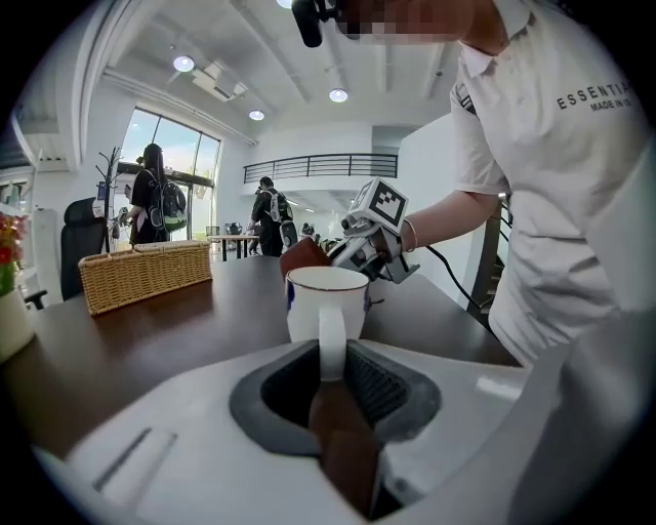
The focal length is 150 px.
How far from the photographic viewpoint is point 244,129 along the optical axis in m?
4.477

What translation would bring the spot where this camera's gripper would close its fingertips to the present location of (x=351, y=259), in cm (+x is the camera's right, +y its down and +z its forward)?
(2.2, -5.7, 10.3)

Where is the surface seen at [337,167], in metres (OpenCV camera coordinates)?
(0.273, -3.054, 4.512)

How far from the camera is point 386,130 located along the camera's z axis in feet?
12.806

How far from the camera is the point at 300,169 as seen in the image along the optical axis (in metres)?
4.837

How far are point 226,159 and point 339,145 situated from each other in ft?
13.687

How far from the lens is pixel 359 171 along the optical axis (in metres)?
4.392

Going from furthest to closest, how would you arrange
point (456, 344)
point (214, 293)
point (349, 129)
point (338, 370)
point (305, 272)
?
point (349, 129)
point (214, 293)
point (456, 344)
point (305, 272)
point (338, 370)

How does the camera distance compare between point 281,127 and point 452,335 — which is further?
point 281,127

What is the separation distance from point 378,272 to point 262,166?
6.734m

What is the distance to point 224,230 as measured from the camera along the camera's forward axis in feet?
17.042

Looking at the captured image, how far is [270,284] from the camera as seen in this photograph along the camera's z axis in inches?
14.89

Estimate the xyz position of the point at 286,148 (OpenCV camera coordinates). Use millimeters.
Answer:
(-1547, -4143, 4743)

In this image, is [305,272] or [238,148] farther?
[238,148]

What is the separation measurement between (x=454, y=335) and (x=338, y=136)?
583.8 centimetres

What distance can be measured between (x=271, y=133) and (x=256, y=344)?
7151 mm

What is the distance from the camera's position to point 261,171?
523.8 centimetres

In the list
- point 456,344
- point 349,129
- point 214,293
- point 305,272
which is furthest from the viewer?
point 349,129

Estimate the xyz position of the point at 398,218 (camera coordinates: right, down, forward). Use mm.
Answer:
(101, -64, 210)

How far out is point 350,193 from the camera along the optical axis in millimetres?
4752

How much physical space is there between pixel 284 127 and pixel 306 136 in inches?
43.79

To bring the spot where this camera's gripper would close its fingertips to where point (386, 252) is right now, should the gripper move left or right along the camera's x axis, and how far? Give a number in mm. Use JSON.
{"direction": "right", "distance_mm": 77}

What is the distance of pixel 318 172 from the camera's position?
185.54 inches

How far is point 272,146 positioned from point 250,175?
4.805 ft

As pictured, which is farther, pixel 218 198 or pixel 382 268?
pixel 218 198

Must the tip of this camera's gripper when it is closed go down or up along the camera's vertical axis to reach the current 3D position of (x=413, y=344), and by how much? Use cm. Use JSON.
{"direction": "down", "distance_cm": 6.0}

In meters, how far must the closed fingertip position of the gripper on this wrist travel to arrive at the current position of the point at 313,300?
0.033
